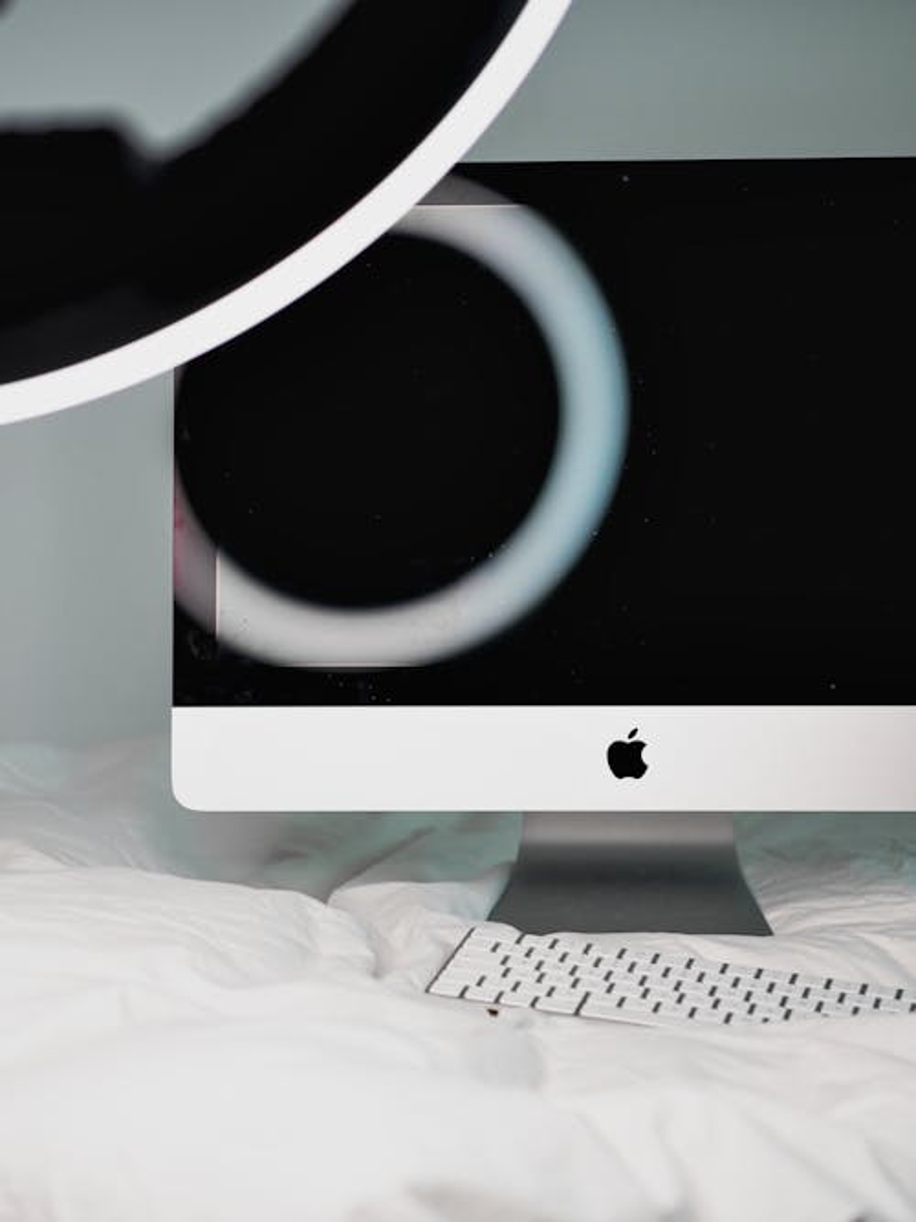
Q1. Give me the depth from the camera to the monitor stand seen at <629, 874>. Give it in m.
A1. 1.358

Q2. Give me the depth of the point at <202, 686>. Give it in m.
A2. 1.292

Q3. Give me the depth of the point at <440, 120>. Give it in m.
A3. 0.657

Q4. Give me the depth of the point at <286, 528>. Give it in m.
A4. 1.303

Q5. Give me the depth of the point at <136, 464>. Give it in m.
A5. 1.743

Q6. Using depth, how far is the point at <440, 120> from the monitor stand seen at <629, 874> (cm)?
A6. 78.0

